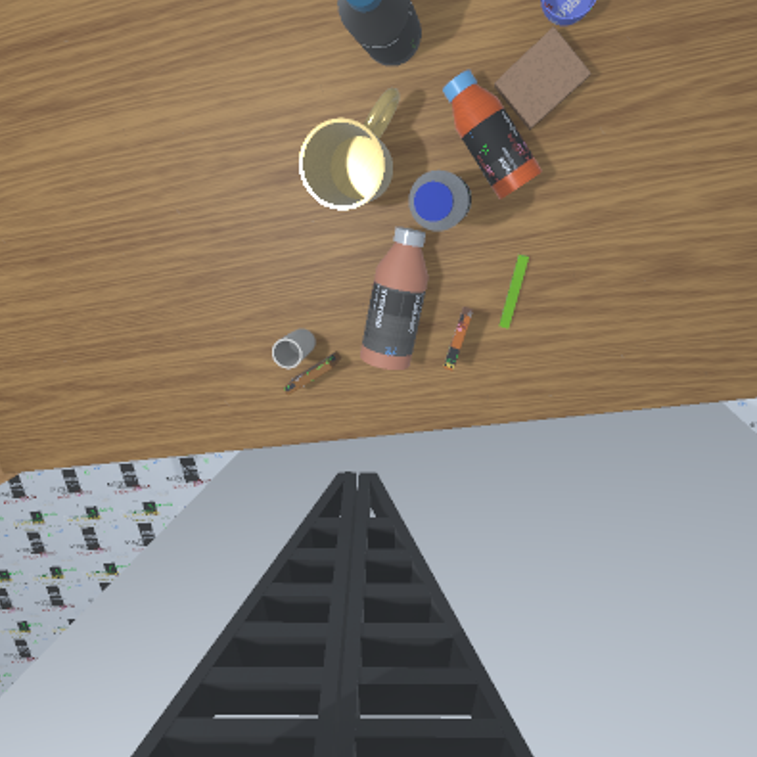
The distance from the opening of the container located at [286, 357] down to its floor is 4.4 cm.
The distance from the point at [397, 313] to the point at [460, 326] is 6.4 cm.
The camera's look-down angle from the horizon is 69 deg.
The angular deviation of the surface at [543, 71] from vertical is 90 deg.
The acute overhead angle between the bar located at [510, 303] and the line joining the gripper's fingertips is 78 deg.
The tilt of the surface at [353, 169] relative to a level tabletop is 0 deg.
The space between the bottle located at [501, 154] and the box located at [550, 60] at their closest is 0.6 cm.
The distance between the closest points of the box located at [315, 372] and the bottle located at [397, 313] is 3.0 cm.
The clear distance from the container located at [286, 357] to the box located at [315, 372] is 1.3 cm.
